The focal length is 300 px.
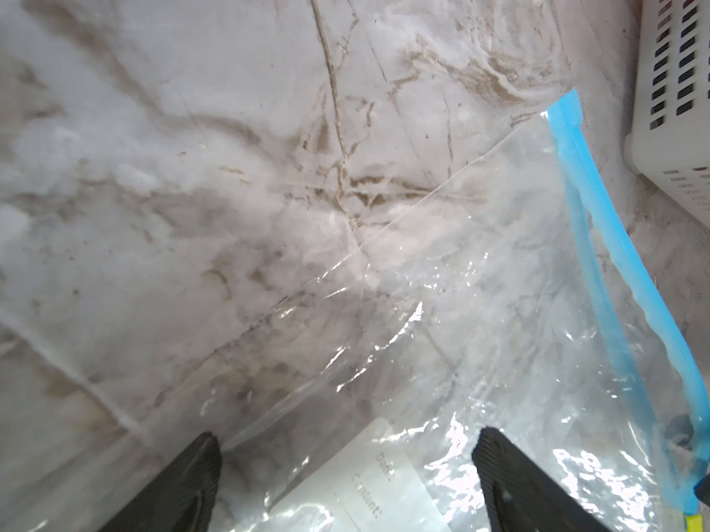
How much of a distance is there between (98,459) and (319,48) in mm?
152

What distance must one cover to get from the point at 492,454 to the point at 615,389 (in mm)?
181

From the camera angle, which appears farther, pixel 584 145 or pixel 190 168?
pixel 584 145

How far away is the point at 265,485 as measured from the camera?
0.329 feet

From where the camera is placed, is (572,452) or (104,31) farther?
(572,452)

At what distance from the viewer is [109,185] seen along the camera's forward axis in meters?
0.089

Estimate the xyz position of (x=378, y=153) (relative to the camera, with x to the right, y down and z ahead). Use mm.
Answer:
(10, -45, 133)

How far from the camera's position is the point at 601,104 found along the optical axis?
220 mm

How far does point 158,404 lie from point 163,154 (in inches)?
2.89

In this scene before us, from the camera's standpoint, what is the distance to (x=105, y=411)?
0.272 ft

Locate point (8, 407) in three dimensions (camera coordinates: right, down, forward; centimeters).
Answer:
(-9.1, 3.5, 7.4)

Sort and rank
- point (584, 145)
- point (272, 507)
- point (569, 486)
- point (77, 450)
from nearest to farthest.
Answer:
point (77, 450)
point (272, 507)
point (569, 486)
point (584, 145)

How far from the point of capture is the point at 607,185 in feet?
0.710

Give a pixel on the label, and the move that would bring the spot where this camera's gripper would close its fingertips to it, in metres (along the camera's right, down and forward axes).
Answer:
(368, 479), offset (0.009, 0.026, 0.026)

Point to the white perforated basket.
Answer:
(709, 138)

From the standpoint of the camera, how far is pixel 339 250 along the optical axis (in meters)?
0.121

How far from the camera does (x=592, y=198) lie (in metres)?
0.205

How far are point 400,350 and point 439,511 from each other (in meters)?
0.071

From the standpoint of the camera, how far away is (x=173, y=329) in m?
0.093
